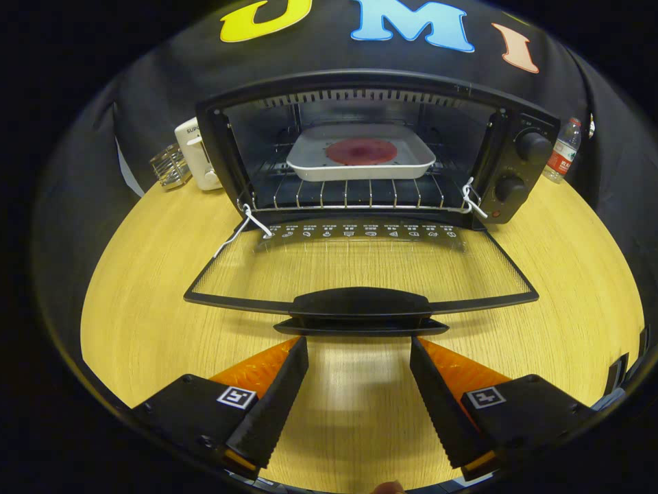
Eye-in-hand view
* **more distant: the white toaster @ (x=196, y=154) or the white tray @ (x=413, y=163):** the white toaster
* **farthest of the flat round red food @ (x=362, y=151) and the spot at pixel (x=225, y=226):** the spot at pixel (x=225, y=226)
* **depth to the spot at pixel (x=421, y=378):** 105 mm
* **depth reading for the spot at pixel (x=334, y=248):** 233 mm
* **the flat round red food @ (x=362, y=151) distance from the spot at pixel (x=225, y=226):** 207 mm
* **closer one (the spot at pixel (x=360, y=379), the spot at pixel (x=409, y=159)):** the spot at pixel (x=360, y=379)
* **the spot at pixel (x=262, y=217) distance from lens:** 229 mm
